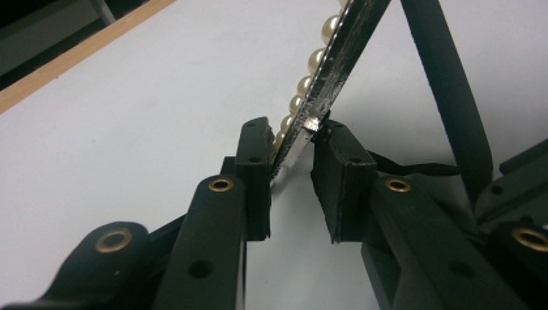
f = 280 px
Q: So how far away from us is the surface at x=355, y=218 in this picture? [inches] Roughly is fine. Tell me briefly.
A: The surface at x=355, y=218 sits 3 inches from the camera.
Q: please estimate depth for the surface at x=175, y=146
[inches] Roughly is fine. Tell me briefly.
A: Along the camera's viewing axis, the surface at x=175, y=146 is 8 inches out.
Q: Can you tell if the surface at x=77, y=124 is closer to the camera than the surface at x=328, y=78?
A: nope
